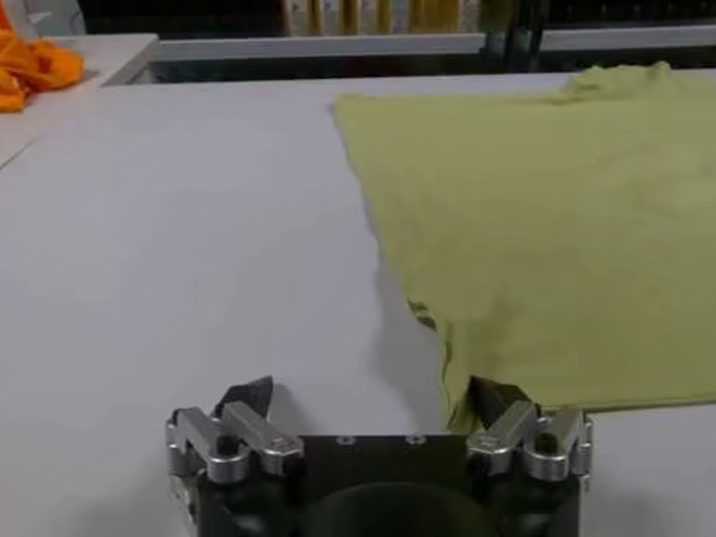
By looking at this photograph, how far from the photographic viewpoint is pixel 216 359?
246 mm

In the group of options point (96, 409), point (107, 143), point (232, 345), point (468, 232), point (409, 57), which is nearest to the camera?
point (96, 409)

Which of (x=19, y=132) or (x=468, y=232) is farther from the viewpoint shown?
(x=19, y=132)

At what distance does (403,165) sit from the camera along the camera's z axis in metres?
0.412

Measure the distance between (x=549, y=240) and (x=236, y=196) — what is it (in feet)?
0.762

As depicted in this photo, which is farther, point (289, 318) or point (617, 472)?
point (289, 318)

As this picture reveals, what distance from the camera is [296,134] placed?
0.463 metres

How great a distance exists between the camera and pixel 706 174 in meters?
0.406

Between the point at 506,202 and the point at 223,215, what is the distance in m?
0.213

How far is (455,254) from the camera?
31.1 centimetres

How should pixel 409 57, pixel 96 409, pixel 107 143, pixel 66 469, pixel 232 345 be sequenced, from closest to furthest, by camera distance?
pixel 66 469 < pixel 96 409 < pixel 232 345 < pixel 107 143 < pixel 409 57

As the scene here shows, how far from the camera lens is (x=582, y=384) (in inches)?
9.20

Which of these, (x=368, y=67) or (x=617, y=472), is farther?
(x=368, y=67)

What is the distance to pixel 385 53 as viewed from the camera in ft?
3.407

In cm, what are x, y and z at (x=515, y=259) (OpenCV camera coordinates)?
(10.1, -0.6, 31.2)

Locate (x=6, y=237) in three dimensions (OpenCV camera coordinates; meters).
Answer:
(-0.249, -0.022, 0.330)

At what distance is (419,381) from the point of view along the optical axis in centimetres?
23.7

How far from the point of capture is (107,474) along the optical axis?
0.195 m

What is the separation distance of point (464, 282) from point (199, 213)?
7.86 inches

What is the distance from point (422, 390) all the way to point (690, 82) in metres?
0.563

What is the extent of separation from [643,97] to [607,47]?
643 mm

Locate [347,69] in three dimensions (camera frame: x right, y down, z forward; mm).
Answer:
(-25, -481, 1167)

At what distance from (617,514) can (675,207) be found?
0.862 ft
